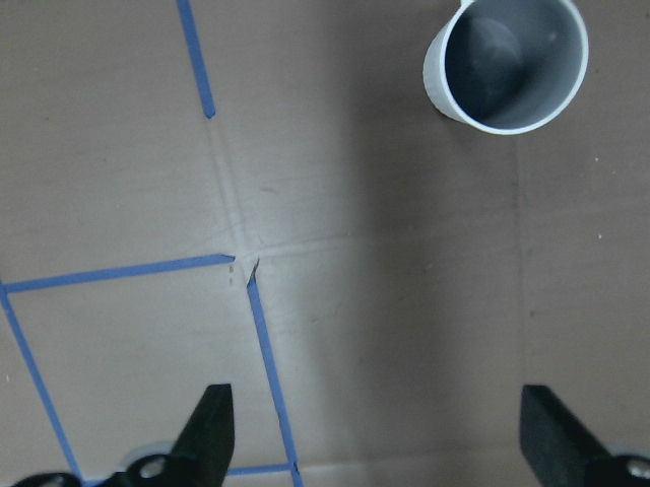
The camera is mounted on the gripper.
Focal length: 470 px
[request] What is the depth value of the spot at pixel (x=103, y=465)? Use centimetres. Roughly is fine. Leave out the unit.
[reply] 50
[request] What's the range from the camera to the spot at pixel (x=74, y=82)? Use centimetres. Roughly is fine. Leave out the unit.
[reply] 38
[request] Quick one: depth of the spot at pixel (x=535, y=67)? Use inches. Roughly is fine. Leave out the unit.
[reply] 13
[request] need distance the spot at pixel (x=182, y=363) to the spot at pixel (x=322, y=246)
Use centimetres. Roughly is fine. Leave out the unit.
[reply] 18
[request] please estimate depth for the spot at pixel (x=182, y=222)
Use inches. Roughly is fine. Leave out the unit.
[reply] 16
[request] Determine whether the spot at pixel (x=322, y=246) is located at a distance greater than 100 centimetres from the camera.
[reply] No
